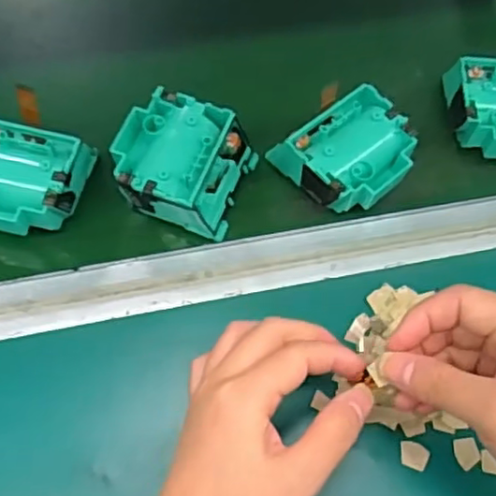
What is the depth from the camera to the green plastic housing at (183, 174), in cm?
41.0
